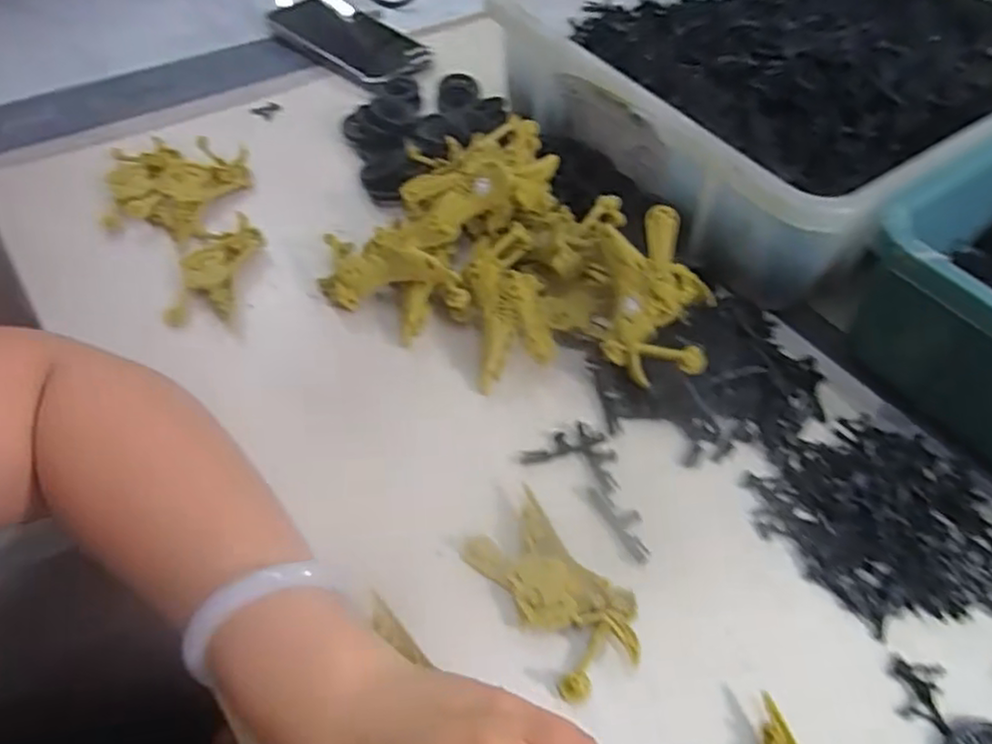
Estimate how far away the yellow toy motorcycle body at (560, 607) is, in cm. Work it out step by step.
Edges: (521, 498), (639, 663)
Physical size parallel to the image plane ≈ 10.0 cm
Size in the image = √((639 - 521)² + (663 - 498)²) = 203 px
Focal length ≈ 690 px
Depth = focal length · physical size / size in the image = 690 · 10.0 / 203 = 34.0 cm
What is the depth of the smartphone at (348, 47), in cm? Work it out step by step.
Edges: (279, 7), (408, 76)
Physical size parallel to the image plane ≈ 14.0 cm
Size in the image = √((408 - 279)² + (76 - 7)²) = 146 px
Depth = focal length · physical size / size in the image = 690 · 14.0 / 146 = 66.2 cm
